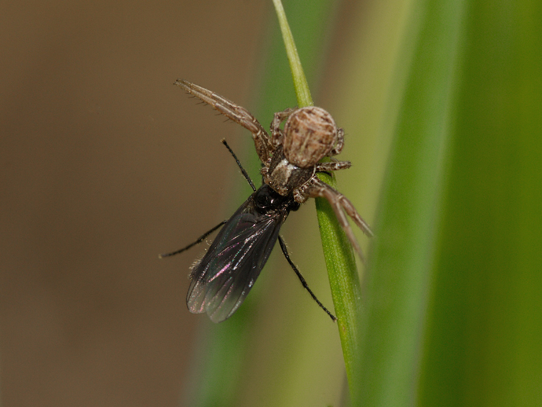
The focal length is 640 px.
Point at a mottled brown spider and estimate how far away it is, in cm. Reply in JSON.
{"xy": [294, 153], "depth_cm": 3.1}
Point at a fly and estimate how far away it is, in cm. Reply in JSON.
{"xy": [239, 254], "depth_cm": 3.2}
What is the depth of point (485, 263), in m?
0.02
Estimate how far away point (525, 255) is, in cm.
1.9
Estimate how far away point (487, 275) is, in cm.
2.0
